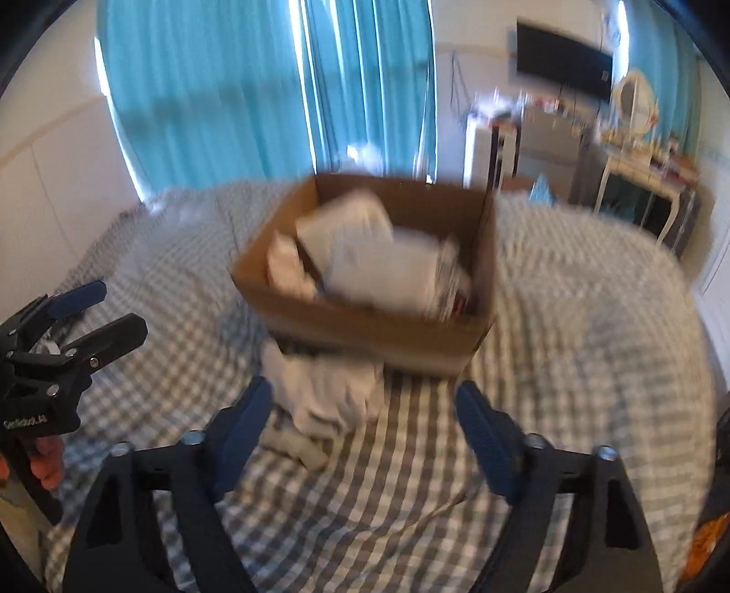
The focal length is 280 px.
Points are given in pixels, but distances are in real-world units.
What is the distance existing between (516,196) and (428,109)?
1669mm

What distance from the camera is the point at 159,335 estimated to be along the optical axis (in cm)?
28.4

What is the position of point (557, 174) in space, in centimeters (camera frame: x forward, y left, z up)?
(126.1, -115.7, 79.2)

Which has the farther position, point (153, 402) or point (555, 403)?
point (153, 402)

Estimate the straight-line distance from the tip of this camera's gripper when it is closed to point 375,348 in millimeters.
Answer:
95

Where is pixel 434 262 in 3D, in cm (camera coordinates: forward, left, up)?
(15.9, -4.1, 2.6)

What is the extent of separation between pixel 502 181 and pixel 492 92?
0.67 meters

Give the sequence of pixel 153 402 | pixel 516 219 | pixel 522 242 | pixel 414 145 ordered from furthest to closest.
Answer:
pixel 414 145, pixel 516 219, pixel 522 242, pixel 153 402

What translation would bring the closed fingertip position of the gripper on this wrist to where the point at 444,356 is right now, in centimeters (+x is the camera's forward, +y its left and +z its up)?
(8.3, -6.1, -0.3)

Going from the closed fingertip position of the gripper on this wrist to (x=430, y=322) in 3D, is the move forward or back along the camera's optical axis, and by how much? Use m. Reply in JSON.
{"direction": "forward", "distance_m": 0.050}

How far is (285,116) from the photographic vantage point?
1.48 metres

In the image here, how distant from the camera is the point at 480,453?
0.08 metres

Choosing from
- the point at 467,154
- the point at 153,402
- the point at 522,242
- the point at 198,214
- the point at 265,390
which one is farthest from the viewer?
the point at 467,154

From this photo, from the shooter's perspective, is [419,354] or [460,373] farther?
[460,373]

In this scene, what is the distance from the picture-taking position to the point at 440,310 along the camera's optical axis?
0.17m

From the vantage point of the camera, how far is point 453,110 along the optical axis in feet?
4.94

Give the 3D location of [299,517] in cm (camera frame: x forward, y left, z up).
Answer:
(18.2, 5.5, -17.7)

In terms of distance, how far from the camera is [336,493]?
192 millimetres

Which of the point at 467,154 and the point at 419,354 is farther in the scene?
the point at 467,154

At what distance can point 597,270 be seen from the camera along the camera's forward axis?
0.29 metres

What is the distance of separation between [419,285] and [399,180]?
0.18 metres

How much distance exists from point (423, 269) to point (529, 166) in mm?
1675

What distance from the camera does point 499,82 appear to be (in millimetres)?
1228

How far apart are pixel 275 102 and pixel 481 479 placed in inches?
76.15

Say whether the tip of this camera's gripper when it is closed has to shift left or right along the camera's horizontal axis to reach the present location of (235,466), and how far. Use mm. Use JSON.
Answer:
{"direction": "left", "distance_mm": 41}

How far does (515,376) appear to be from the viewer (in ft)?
0.81

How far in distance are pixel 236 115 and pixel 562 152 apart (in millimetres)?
1828
